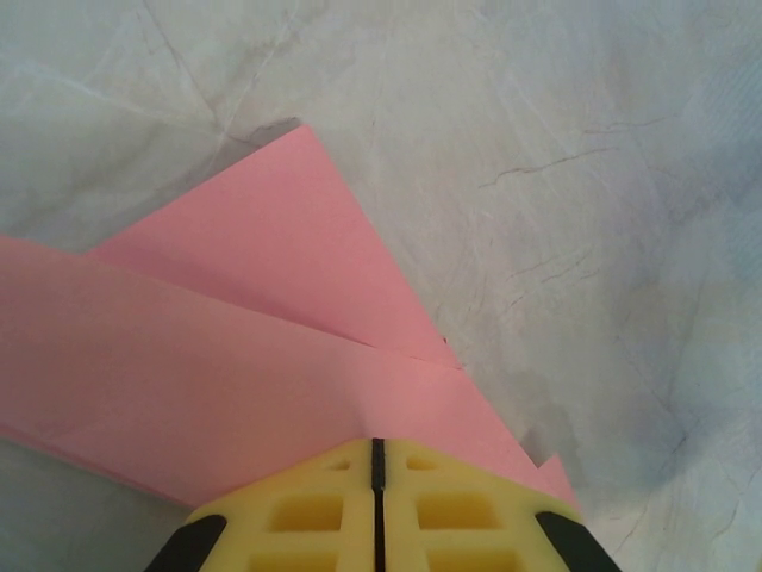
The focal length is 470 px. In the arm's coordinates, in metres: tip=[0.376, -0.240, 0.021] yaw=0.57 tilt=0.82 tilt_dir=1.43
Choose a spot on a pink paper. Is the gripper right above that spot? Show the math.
Pink paper: at (274, 238)
Where the gripper would land: (367, 461)
Error right in the picture ≈ -0.022 m
Error up in the picture ≈ 0.044 m
Picture right, in the arm's axes = (cos(yaw), sin(yaw)) = (cos(0.57), sin(0.57)) = (0.842, 0.540)
Picture up, in the arm's axes = (-sin(yaw), cos(yaw)) = (-0.540, 0.842)
Move = error right × picture right + error up × picture up = -0.022 × (0.842, 0.540) + 0.044 × (-0.540, 0.842) = (-0.042, 0.025) m
Target = tip + move = (0.376, -0.240) + (-0.042, 0.025) = (0.334, -0.215) m
Distance to move = √((-0.042)² + 0.025²) = 0.049 m
Lined up (within 0.02 m)? 0.049 ≥ 0.02, so no
